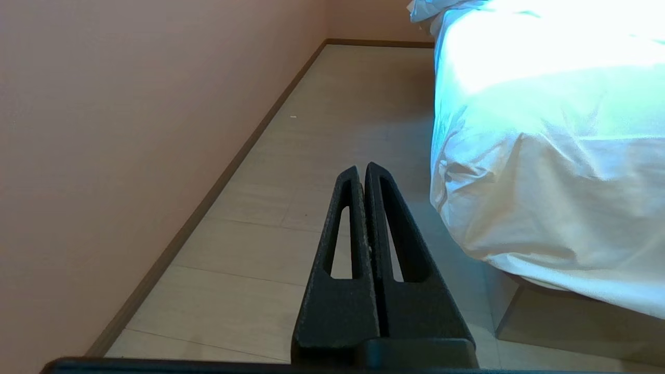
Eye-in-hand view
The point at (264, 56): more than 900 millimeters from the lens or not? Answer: Yes
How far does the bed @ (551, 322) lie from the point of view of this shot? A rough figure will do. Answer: Roughly 692 millimeters
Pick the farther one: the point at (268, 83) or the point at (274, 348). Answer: The point at (268, 83)
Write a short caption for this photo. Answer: Gripper view of a narrow bedroom floor
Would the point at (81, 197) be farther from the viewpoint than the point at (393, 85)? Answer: No
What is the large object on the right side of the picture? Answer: A bed with pale bedding
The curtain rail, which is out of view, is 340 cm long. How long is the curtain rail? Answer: The curtain rail is 340 cm long.
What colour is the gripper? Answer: The gripper is black.
